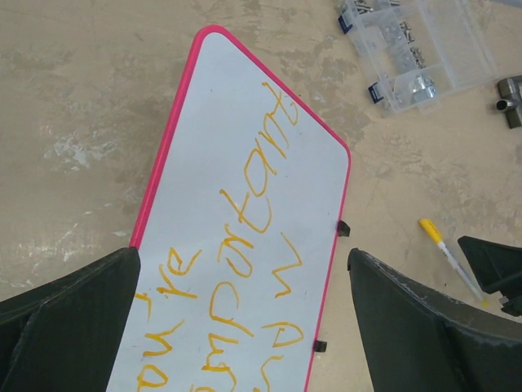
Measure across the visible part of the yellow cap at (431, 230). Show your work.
True size ~ 4.1 cm
Endpoints: (423, 219), (440, 241)
Size in pixels = sqrt((440 - 423)**2 + (241 - 219)**2) = 28 px
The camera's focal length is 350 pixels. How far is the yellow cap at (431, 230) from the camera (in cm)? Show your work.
Distance from the camera = focal length * true size / size in pixels = 350 * 4.1 / 28 = 51.2 cm
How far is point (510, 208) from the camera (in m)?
0.60
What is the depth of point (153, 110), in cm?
43.7
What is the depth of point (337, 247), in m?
0.48
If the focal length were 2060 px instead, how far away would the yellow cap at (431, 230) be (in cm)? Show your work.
Distance from the camera = focal length * true size / size in pixels = 2060 * 4.1 / 28 = 301.6 cm
